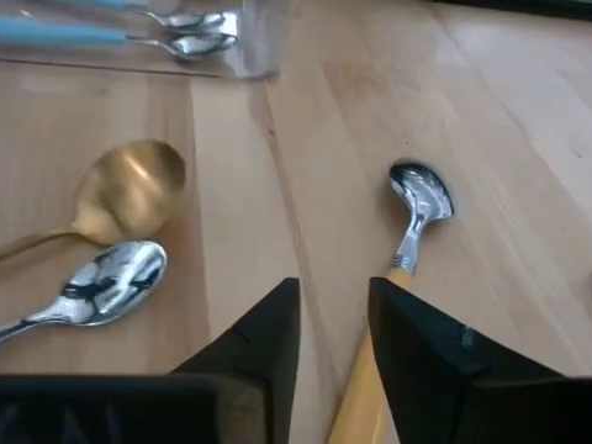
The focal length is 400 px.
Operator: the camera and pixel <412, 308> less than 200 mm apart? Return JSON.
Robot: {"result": true}
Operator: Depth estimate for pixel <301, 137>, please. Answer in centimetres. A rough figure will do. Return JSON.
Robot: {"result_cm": 23}
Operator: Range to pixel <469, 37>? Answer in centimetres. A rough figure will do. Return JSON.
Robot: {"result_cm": 36}
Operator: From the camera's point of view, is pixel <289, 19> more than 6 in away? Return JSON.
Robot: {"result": true}
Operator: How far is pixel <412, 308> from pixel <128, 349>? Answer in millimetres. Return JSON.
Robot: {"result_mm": 110}
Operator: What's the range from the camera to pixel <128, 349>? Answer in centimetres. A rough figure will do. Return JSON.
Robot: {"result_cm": 15}
